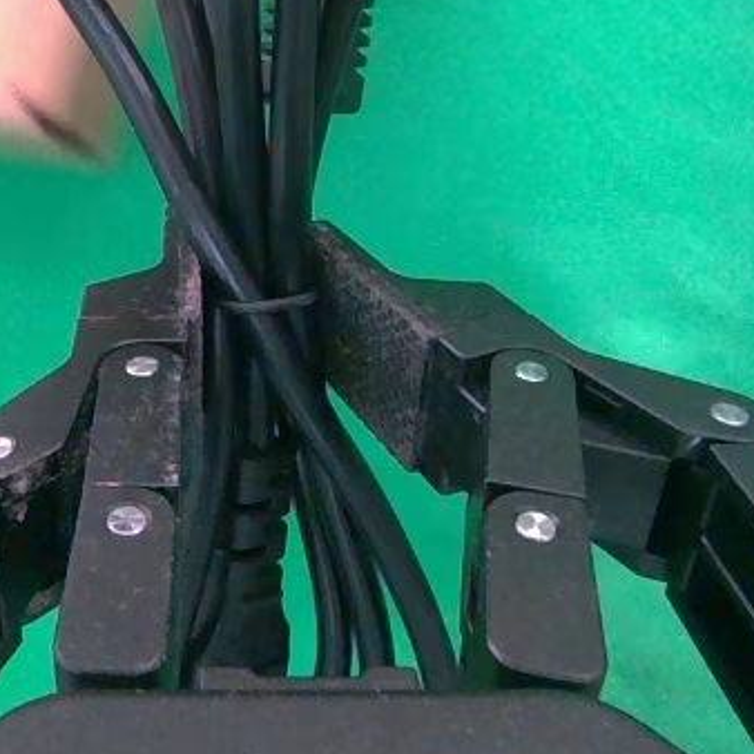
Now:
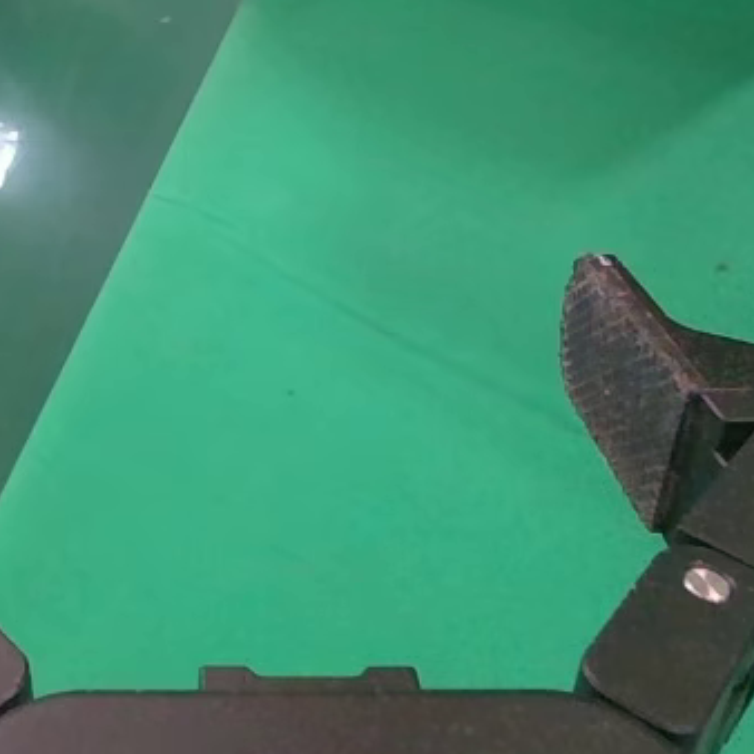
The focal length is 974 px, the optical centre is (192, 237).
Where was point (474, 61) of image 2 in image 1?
out of view
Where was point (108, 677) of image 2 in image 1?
out of view
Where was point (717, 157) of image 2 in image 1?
[19, 345]
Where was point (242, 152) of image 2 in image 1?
out of view
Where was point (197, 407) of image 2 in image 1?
out of view
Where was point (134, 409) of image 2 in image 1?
out of view
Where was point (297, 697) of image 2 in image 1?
on the gripper
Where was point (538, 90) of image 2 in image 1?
out of view
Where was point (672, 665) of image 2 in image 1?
on the gripper
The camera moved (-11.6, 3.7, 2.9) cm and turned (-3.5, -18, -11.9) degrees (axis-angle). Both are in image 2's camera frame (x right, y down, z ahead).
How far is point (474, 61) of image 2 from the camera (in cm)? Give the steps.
In image 1: out of view, so can't triangulate
Estimated depth ≈ 33.3 cm
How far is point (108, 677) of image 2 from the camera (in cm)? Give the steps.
In image 1: out of view, so can't triangulate
Estimated depth ≈ 37.7 cm
